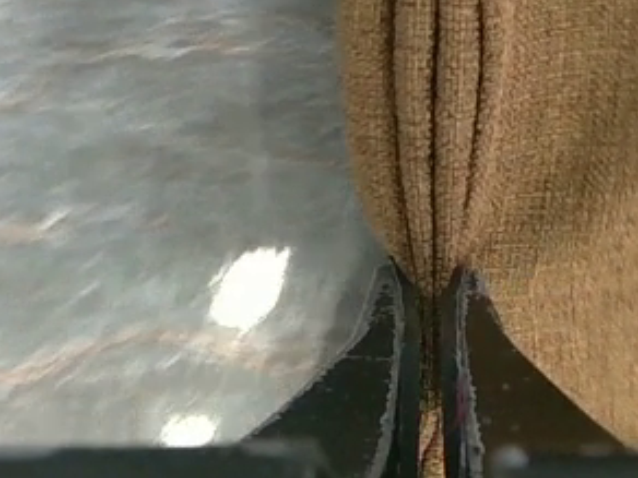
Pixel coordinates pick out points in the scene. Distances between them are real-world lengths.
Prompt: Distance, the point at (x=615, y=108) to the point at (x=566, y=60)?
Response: about 1.3 centimeters

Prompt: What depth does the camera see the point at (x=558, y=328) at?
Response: about 16.0 centimeters

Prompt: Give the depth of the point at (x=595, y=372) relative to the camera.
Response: about 16.7 centimeters

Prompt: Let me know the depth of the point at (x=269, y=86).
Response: about 14.5 centimeters

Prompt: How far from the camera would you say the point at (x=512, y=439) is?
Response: about 7.8 centimeters

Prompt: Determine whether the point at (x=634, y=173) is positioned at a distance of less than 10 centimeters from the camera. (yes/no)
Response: no

